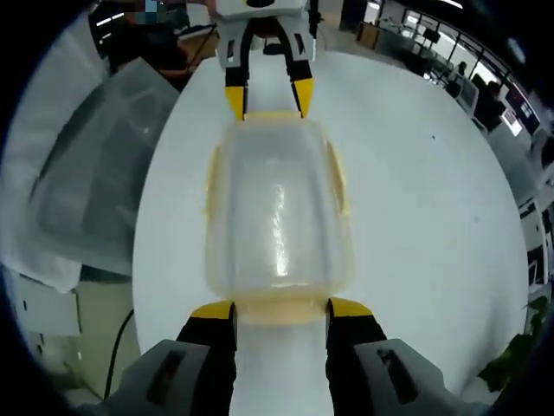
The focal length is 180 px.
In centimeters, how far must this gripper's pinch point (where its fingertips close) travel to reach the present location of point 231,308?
5.2

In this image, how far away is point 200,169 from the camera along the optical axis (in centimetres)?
24.0

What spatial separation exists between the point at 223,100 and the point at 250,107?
0.236ft

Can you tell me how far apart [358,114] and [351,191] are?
7.40 inches

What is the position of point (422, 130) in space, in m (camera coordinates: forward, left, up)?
(0.300, -0.338, 0.195)

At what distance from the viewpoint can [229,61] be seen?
137 millimetres

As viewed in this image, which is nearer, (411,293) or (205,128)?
(411,293)

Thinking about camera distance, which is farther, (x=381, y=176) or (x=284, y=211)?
(x=381, y=176)

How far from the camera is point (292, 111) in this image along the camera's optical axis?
0.943 ft

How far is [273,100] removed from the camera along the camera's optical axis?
306 millimetres

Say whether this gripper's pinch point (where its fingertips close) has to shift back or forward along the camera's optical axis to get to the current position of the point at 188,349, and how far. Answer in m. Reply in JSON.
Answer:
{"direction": "back", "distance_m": 0.076}

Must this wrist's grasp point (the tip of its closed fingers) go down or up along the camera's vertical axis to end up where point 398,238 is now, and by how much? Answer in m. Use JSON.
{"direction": "up", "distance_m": 0.022}

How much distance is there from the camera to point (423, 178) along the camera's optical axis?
24.2cm

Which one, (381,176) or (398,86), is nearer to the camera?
(381,176)

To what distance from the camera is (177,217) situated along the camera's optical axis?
0.212 meters

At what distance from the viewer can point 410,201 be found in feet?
0.735

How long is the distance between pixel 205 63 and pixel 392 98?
59.1cm

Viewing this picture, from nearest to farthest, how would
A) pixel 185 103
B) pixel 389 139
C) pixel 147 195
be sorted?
pixel 147 195 < pixel 389 139 < pixel 185 103

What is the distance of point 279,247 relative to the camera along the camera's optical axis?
0.563 ft

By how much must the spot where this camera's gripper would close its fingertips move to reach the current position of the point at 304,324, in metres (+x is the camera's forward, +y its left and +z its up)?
(0.038, -0.015, -0.062)

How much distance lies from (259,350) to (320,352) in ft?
0.217

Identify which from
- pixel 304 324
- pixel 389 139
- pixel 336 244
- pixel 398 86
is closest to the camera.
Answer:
pixel 304 324

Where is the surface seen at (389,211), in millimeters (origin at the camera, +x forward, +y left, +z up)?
(217, -150, 1)

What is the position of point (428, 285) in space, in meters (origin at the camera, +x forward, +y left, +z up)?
(0.174, -0.205, -0.100)

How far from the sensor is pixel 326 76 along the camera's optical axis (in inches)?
14.32

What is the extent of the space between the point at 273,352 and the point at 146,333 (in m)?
0.163

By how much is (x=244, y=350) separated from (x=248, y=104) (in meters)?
0.383
